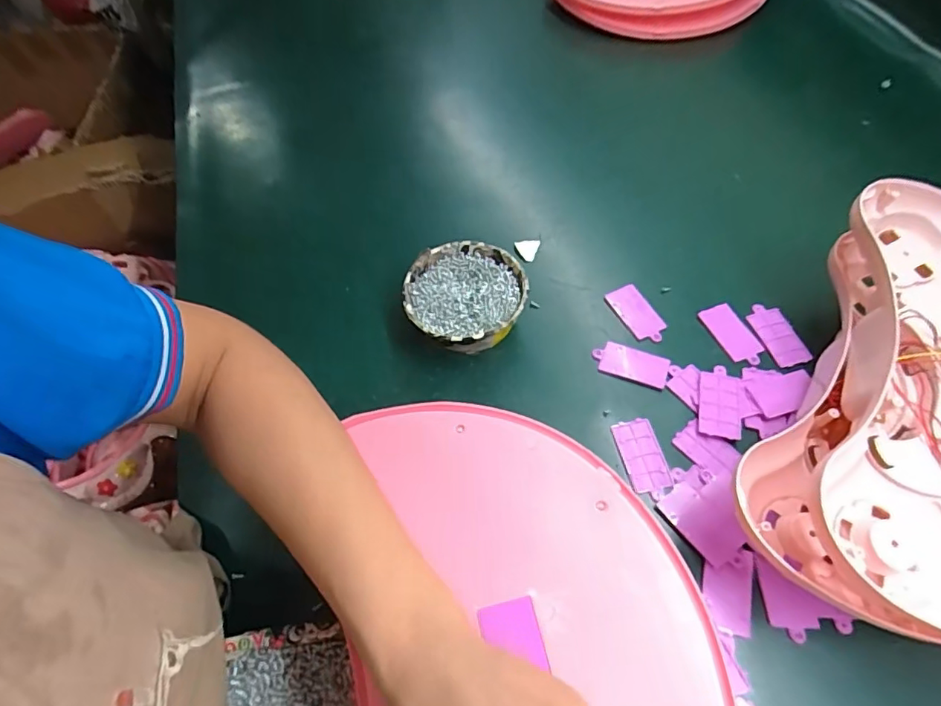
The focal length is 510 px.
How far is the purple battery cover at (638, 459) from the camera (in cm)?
42.3
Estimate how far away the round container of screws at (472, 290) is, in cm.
49.4
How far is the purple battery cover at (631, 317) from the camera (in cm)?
50.0
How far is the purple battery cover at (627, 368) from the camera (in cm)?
47.2
